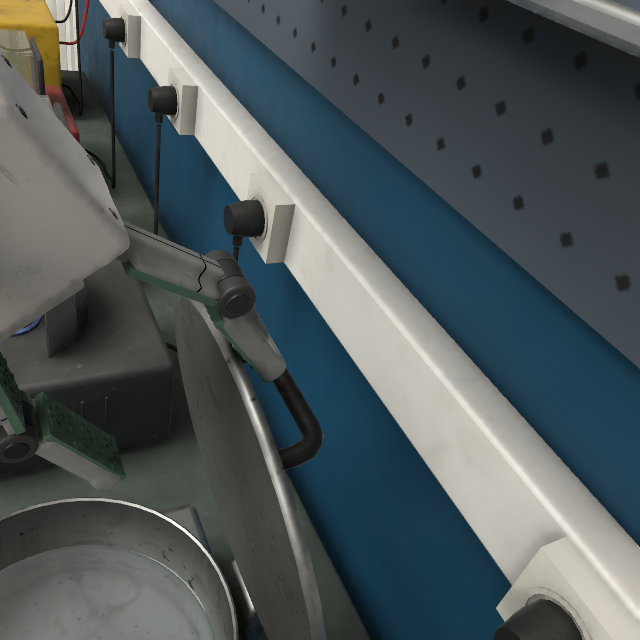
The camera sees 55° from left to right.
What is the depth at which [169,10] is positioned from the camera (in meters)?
0.94

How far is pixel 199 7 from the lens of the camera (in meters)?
0.82

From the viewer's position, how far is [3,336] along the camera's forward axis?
0.615 feet

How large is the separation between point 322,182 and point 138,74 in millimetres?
756

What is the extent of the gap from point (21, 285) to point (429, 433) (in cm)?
31.3

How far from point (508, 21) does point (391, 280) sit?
20.5 centimetres

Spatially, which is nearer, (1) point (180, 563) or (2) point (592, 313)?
(2) point (592, 313)

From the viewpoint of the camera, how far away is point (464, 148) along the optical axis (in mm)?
387

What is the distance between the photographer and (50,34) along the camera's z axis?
49.40 inches

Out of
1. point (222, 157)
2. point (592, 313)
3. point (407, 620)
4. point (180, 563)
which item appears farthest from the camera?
point (222, 157)

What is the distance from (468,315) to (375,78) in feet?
0.63

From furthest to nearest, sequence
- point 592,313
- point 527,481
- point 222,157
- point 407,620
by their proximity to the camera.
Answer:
1. point 222,157
2. point 407,620
3. point 527,481
4. point 592,313

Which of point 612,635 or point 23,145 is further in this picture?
point 612,635

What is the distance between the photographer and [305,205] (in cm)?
56.1

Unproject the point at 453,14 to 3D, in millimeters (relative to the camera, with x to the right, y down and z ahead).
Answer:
(83, -190, 381)

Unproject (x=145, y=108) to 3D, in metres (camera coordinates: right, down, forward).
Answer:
(-0.329, -0.398, 1.154)

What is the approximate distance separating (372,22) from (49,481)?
55.4 cm

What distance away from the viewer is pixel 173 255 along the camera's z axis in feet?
0.71

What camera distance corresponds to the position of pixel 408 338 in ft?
1.43

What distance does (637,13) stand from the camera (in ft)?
0.53

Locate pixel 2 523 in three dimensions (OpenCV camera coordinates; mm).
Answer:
(-217, 139, 418)

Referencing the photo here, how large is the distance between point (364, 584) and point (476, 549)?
0.668ft

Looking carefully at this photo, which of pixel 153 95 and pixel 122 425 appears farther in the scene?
pixel 153 95
